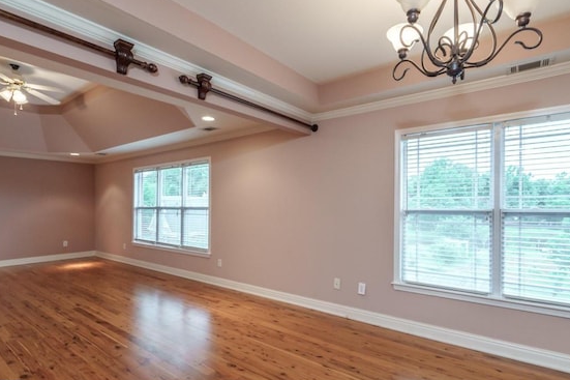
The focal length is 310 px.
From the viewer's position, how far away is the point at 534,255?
267 cm

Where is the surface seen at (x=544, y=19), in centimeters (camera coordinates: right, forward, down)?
(193, 228, -127)

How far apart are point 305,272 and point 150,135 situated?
3.27 metres

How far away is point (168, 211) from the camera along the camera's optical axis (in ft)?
20.0

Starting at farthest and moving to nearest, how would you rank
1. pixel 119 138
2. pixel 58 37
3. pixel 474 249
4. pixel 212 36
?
pixel 119 138, pixel 474 249, pixel 212 36, pixel 58 37

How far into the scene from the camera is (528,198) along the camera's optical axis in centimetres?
270

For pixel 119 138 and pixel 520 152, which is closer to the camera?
pixel 520 152

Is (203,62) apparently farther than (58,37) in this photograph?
Yes

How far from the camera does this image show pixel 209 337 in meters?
3.19

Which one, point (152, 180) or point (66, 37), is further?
point (152, 180)

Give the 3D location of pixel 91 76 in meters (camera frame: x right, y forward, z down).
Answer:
(-1.44, 2.32, -0.85)

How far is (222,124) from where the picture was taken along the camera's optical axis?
14.6 ft

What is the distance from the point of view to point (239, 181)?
489cm

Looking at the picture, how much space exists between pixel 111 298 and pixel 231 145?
280cm

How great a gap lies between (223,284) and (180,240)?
1.38 metres

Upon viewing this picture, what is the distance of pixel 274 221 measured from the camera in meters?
4.43

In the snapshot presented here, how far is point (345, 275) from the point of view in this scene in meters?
3.72

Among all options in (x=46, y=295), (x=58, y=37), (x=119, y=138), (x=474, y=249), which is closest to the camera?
(x=58, y=37)

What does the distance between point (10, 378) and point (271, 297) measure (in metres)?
2.75

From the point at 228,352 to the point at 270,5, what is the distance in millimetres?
2871

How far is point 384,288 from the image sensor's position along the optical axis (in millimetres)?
3438

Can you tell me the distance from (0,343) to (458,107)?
4.95 m

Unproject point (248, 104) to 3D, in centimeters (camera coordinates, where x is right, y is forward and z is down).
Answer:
(-36, 306, -85)
